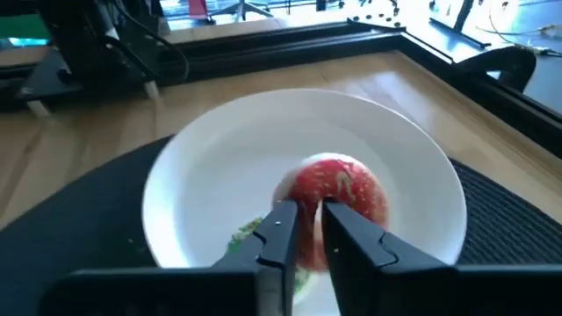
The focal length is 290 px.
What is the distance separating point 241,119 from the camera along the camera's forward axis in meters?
0.250

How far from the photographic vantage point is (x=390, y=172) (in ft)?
0.686

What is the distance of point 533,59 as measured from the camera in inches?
11.14

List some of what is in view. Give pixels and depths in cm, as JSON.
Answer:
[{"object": "red donut", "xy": [336, 195], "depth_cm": 10.4}]

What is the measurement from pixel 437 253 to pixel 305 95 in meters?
0.171

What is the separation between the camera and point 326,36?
409 mm

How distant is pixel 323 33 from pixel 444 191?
314 millimetres

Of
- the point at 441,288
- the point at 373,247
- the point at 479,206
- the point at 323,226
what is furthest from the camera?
the point at 479,206

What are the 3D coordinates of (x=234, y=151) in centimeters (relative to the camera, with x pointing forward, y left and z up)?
(23.5, 4.1, 0.6)

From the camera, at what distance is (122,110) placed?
29.5cm

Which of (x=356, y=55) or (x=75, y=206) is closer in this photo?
(x=75, y=206)

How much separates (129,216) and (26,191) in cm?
9.5

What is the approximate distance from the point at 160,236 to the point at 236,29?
387 millimetres

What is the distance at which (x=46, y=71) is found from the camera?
0.309 m

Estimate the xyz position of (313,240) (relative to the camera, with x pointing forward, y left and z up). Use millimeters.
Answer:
(104, -10, -30)

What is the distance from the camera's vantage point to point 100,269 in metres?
0.165

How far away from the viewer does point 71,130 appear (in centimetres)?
27.1
